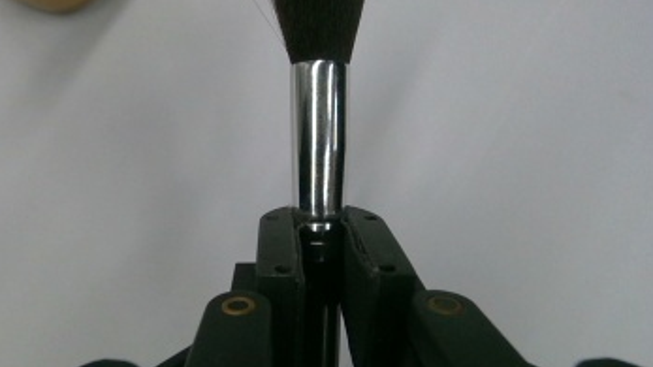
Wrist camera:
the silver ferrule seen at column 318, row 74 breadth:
10 millimetres
